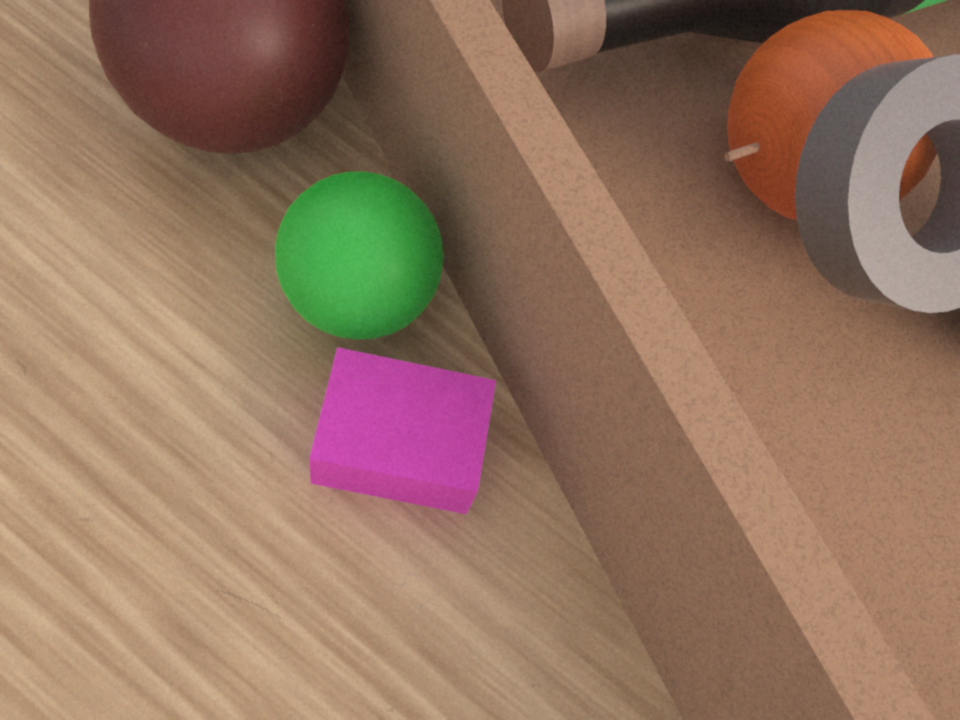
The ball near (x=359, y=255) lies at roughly 0.220 m from the camera.
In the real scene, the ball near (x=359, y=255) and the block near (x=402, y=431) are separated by 0.043 m, point to point.
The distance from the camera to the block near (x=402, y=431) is 0.224 m.
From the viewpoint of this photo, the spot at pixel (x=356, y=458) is 0.220 m away.
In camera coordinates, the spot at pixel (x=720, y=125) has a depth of 0.302 m.
